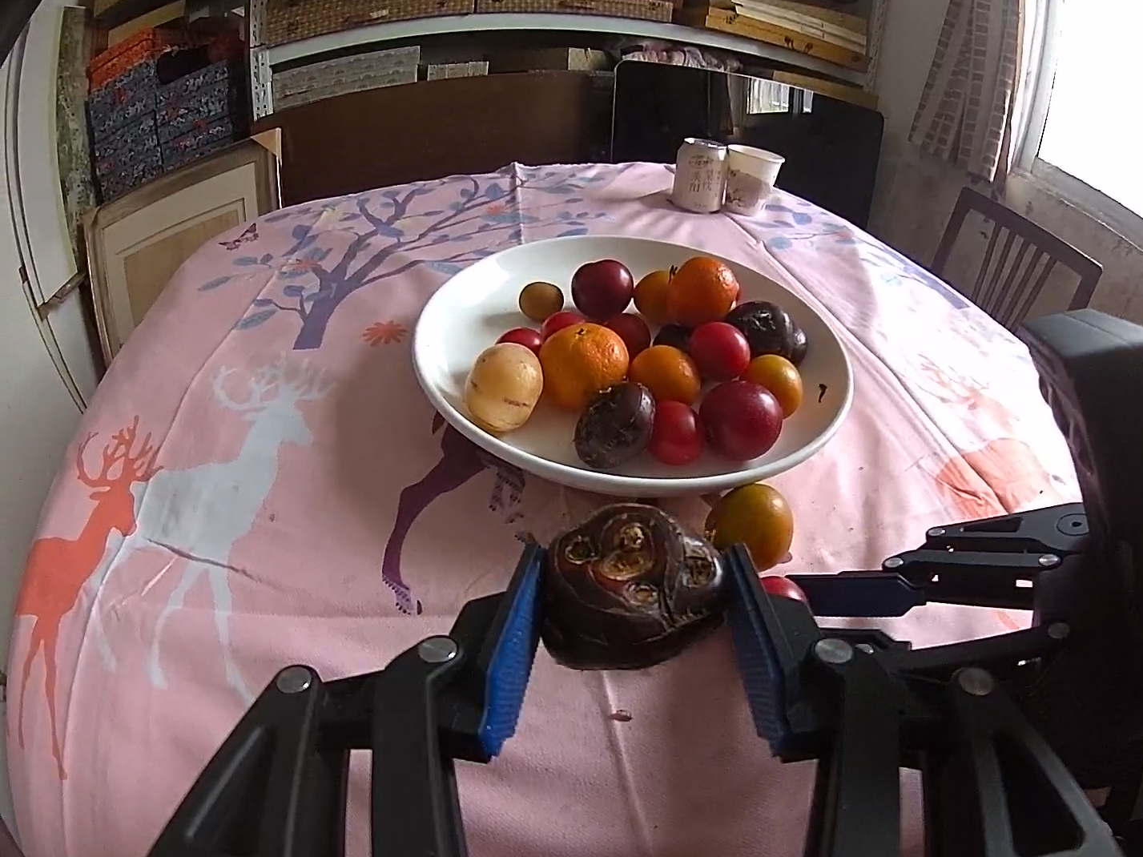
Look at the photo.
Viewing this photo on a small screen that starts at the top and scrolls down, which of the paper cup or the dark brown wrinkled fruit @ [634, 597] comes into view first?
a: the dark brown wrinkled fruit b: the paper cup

b

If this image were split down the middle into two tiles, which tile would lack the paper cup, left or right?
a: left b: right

a

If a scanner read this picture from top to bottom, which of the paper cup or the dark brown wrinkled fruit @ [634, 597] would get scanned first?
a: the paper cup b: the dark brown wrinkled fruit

a

